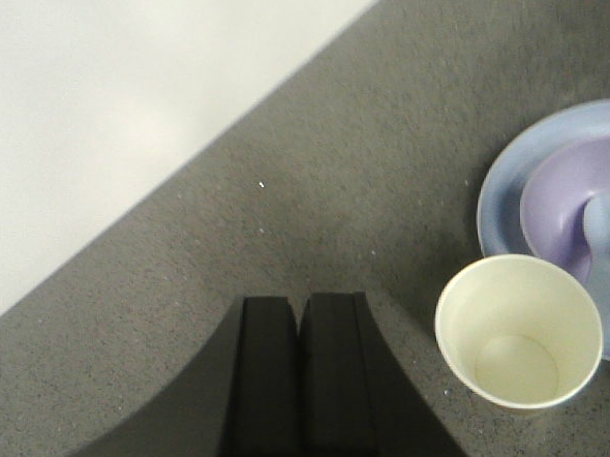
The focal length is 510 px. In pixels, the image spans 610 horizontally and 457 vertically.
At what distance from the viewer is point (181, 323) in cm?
53.7

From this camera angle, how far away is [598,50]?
1.665 feet

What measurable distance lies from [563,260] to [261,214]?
0.972 feet

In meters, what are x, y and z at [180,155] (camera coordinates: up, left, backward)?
(0.089, 0.152, -0.617)

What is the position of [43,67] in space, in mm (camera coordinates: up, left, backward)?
(146, 237, -459)

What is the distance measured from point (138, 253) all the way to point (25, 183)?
141 millimetres

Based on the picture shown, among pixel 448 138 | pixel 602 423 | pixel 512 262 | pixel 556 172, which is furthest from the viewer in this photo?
pixel 448 138

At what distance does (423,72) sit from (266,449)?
0.552m

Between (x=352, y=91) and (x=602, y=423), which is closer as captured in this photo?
(x=602, y=423)

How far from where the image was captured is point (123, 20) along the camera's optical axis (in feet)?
1.552

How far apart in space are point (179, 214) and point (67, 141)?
0.146m

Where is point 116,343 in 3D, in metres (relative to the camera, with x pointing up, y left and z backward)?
(-0.122, 0.201, -0.554)

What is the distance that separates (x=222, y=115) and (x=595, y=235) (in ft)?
1.353

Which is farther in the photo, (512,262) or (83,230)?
(83,230)

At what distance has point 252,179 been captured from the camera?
0.588m

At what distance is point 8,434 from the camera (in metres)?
0.550

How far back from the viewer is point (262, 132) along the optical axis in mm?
614

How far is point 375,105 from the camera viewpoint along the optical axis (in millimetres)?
572

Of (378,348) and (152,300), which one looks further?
(152,300)

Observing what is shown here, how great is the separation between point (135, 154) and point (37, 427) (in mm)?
303

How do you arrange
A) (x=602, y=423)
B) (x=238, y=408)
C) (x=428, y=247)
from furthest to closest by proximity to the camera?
(x=428, y=247) → (x=602, y=423) → (x=238, y=408)

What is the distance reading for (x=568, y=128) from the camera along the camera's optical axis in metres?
0.457

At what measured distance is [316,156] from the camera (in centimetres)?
57.0
